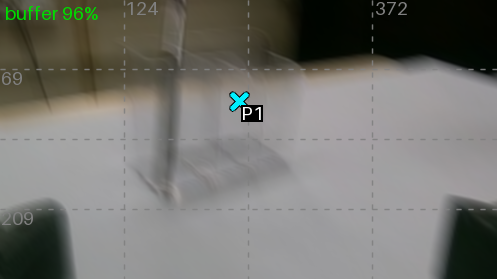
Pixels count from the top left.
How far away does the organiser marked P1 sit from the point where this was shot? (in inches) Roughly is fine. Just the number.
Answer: 11
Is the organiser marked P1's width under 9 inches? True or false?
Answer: true
